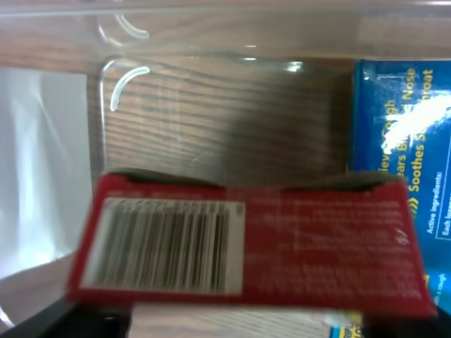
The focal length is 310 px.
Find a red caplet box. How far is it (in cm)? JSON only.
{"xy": [272, 247], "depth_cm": 6.2}
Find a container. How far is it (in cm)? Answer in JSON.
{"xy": [210, 95], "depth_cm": 15.1}
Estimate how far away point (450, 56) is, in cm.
12.1
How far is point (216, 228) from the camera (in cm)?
6.5
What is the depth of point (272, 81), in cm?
14.1
